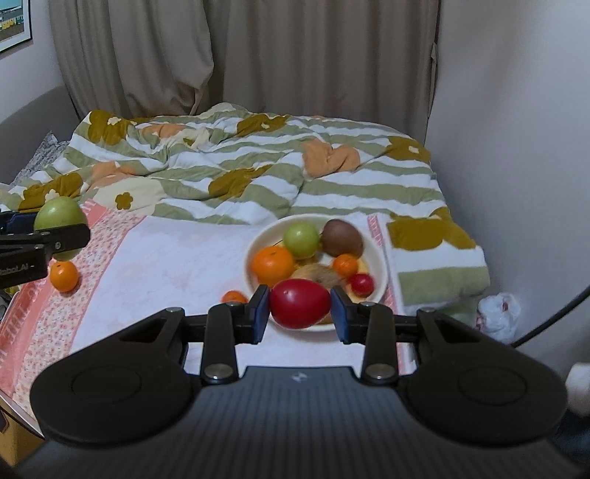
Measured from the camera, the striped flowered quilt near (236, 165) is 95 cm away.
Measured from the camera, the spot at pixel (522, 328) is 53 cm away.
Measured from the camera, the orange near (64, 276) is 33 cm away.
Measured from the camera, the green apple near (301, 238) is 39 cm away.
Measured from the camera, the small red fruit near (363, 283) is 35 cm away.
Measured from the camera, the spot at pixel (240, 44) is 112 cm away.
